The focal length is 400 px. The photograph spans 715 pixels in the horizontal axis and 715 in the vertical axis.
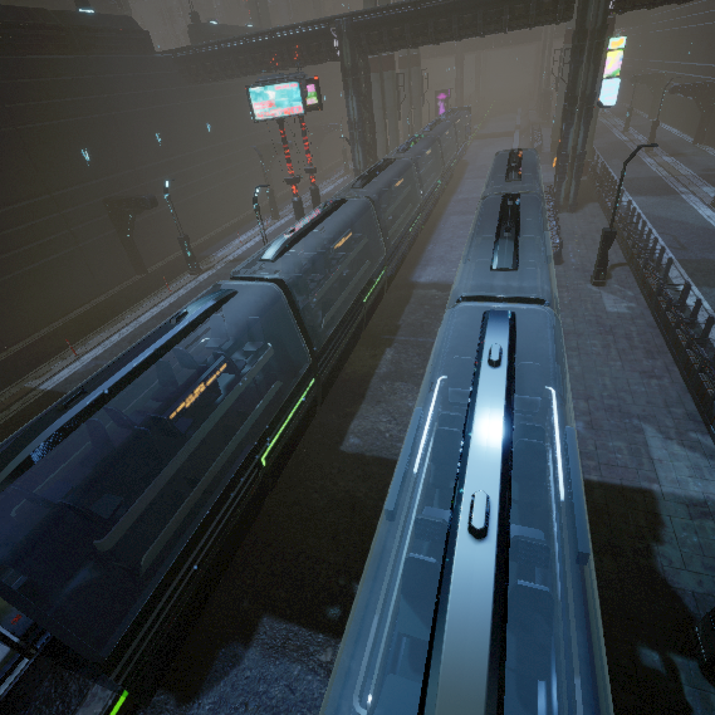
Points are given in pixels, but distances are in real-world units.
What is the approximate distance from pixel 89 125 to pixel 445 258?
22.2 meters

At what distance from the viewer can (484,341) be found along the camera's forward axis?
658cm

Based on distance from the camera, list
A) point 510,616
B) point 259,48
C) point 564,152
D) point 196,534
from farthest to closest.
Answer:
point 259,48, point 564,152, point 196,534, point 510,616

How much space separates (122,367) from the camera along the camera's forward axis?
7.56 meters

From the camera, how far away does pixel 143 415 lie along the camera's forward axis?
350 inches

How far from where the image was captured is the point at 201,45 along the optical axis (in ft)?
88.5

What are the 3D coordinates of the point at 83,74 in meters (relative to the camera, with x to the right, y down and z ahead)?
(-15.42, -15.98, 22.36)

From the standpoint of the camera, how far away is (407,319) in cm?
1971

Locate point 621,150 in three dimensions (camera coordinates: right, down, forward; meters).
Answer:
(25.64, -20.18, 38.21)

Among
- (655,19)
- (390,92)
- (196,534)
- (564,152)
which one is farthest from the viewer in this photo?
(655,19)

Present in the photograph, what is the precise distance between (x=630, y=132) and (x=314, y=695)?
191ft

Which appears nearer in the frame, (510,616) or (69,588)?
(510,616)

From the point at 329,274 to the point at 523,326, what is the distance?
8.11 metres

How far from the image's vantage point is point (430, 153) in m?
29.3

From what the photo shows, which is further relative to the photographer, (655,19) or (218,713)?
(655,19)

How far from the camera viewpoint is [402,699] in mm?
4306

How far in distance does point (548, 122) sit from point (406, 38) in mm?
46089

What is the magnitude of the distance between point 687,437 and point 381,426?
8691 mm

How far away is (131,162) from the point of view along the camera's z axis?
2572 centimetres

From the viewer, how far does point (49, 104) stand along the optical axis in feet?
68.1

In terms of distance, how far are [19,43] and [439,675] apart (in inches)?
1183

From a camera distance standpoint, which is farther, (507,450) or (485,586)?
(507,450)

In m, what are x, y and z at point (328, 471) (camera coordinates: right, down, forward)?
(-0.90, 3.58, 12.81)
